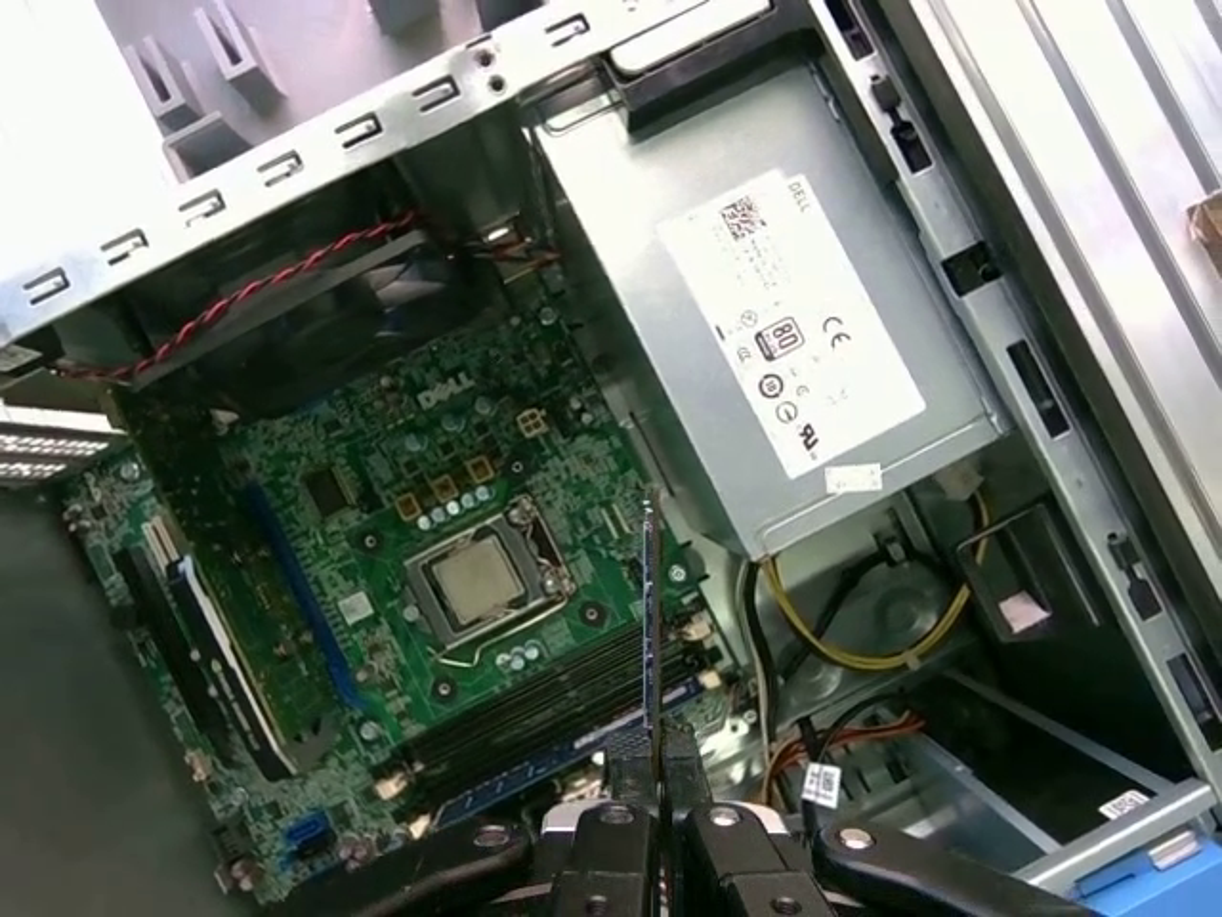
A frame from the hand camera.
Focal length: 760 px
compared to the motherboard seen at (375, 593), is the white printed label seen at (808, 348) closer to or farther from the camera?
1) farther
2) closer
=> 2
In the robot's view, is the white printed label seen at (808, 348) wider than 2 cm?
1) Yes
2) No
=> 1
is the motherboard seen at (375, 593) left or right of the white printed label seen at (808, 348) in this picture?
1) right
2) left
=> 2
From what you can see on screen, is the motherboard seen at (375, 593) up or down from the white printed label seen at (808, 348)?
1) down
2) up
=> 1
